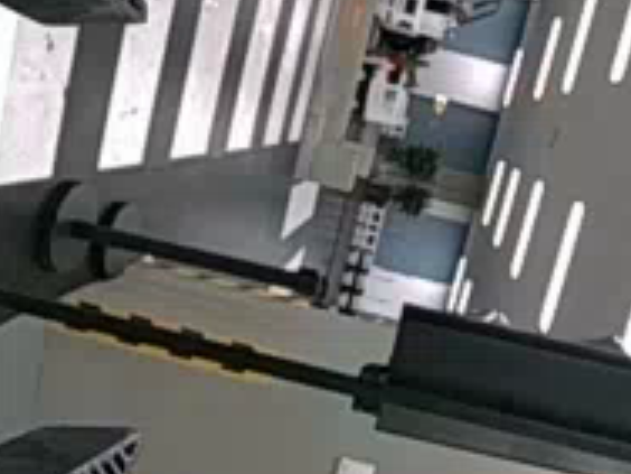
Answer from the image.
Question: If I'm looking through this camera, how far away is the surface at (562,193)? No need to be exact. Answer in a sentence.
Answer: The camera depth at the surface at (562,193) is 743 centimeters.

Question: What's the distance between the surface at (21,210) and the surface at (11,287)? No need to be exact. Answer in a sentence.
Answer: In the real scene, the surface at (21,210) and the surface at (11,287) are separated by 26 centimeters, point to point.

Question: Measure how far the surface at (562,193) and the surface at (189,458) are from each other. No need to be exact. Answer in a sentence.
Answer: Taking depth into account, the surface at (562,193) and the surface at (189,458) are 579 centimeters apart.

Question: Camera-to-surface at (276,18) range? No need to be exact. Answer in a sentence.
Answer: The surface at (276,18) has a depth from the camera of 470 centimeters.

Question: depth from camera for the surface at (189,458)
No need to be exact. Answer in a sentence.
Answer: The surface at (189,458) has a depth from the camera of 268 centimeters.

